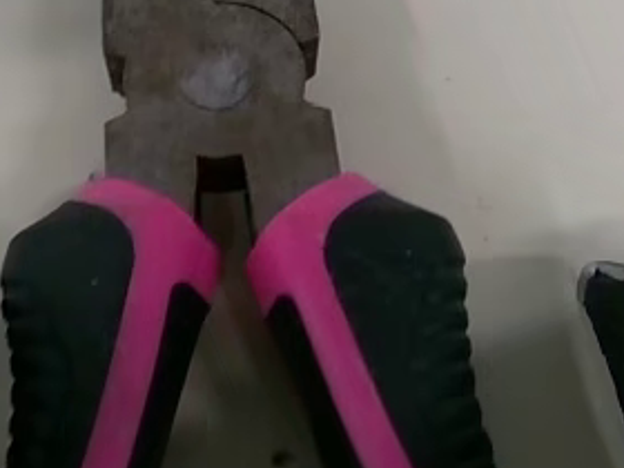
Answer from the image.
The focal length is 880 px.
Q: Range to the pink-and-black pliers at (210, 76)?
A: 9.8cm.
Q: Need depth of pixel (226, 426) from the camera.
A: 10.0cm.
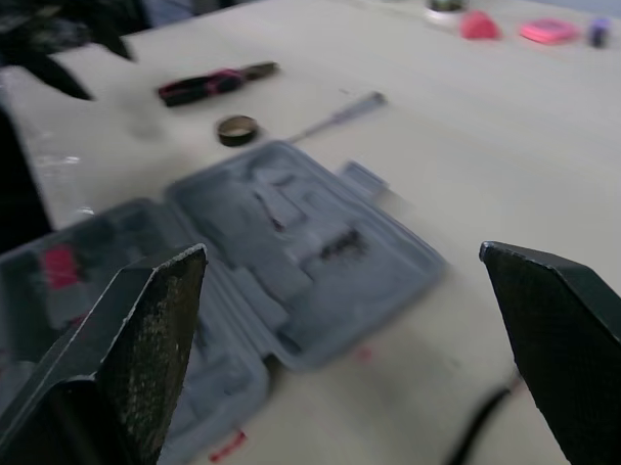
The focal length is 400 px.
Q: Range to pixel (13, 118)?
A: 48.7cm.
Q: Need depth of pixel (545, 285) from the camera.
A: 7.6cm.
